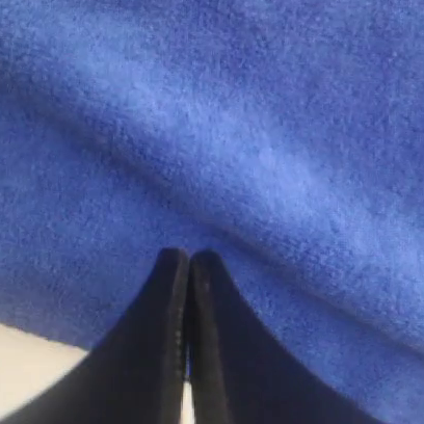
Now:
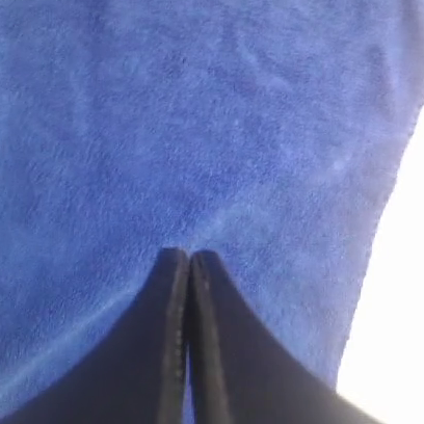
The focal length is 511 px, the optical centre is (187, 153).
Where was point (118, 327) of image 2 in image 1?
on the gripper
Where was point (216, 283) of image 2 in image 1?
on the gripper
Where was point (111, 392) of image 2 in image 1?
on the gripper
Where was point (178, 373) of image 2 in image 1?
on the gripper
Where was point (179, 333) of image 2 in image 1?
on the gripper
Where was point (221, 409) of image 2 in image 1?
on the gripper
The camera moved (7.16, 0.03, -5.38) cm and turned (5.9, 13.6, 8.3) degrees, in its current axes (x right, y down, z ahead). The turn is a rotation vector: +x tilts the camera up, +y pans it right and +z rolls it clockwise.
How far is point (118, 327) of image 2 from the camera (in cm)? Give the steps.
In image 1: it moves with the camera, so can't triangulate
Depth ≈ 8.2 cm
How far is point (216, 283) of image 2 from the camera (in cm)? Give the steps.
In image 1: it moves with the camera, so can't triangulate
Depth ≈ 9.9 cm
